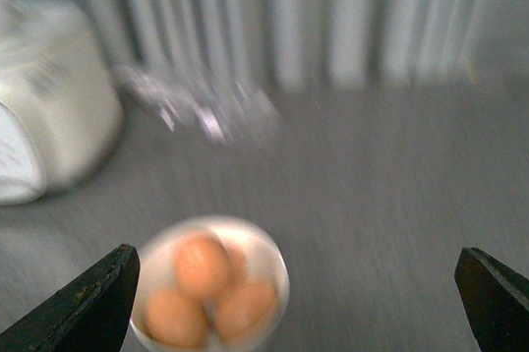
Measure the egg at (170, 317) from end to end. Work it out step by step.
Physical size: about 4.4 cm
Edge pixels: (146, 315), (207, 321)
Apparent size = sqrt((207 - 146)^2 + (321 - 315)^2) = 61 px
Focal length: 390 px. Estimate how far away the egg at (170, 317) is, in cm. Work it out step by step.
Distance from the camera = focal length * physical size / apparent size = 390 * 4.4 / 61 = 28.1 cm
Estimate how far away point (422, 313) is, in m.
0.308
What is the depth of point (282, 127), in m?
0.549
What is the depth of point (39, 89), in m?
0.376
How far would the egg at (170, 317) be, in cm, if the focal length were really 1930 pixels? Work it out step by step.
Distance from the camera = focal length * physical size / apparent size = 1930 * 4.4 / 61 = 139.2 cm
